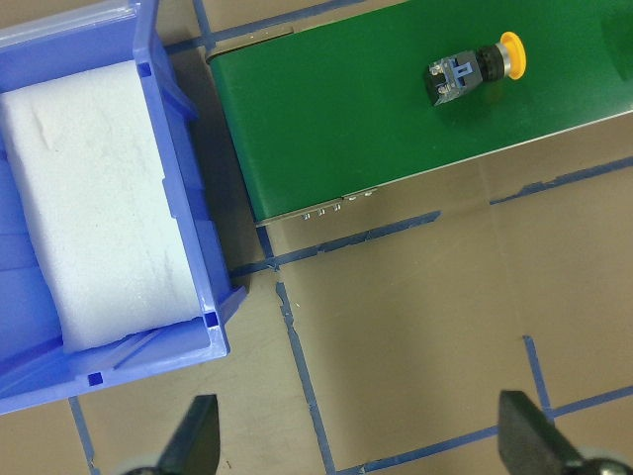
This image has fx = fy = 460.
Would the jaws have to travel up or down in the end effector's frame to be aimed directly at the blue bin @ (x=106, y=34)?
up
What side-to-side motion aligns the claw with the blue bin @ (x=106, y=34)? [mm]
left: 201
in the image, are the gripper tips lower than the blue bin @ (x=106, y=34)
yes
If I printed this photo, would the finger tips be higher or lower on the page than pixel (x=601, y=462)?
higher
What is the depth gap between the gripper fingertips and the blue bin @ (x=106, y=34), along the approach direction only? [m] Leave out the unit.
0.266
